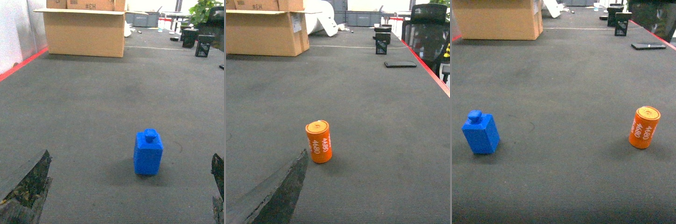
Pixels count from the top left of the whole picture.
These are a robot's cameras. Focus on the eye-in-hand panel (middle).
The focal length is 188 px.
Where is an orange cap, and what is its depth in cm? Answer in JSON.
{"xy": [319, 141], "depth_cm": 36.0}
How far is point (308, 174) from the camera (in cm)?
36.7
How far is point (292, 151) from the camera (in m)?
0.422
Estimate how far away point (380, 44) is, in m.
1.226
